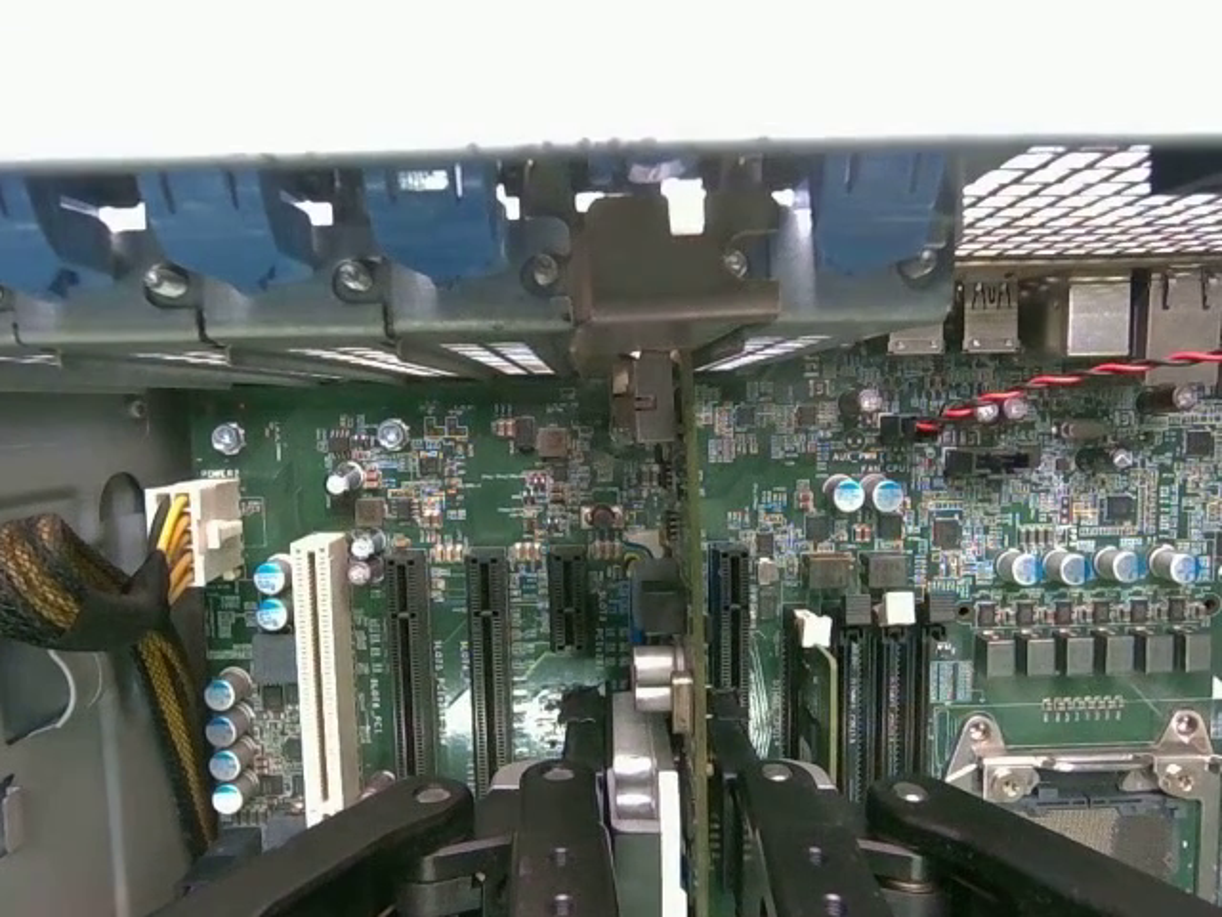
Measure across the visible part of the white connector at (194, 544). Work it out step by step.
Actual size ~ 2.4 cm
Edges: (191, 479), (197, 584)
Size in the image = sqrt((197 - 191)**2 + (584 - 479)**2) = 105 px
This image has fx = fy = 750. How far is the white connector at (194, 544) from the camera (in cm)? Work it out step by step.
Depth = focal length * actual size / size in the image = 750 * 2.4 / 105 = 17.1 cm
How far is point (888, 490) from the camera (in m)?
0.19
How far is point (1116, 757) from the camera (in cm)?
19.5
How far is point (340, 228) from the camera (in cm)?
7.9
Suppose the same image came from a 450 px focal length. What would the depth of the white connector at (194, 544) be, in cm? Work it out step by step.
Depth = focal length * actual size / size in the image = 450 * 2.4 / 105 = 10.3 cm
